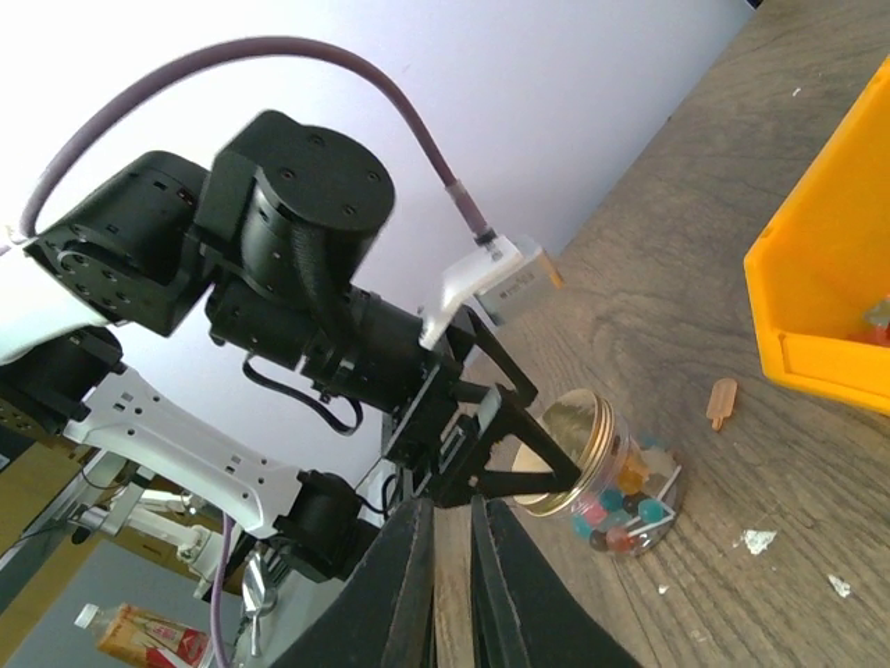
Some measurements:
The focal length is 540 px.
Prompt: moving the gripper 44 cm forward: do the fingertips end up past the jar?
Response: yes

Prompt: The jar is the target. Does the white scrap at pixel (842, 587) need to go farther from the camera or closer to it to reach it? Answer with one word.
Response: farther

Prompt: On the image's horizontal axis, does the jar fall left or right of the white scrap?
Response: left

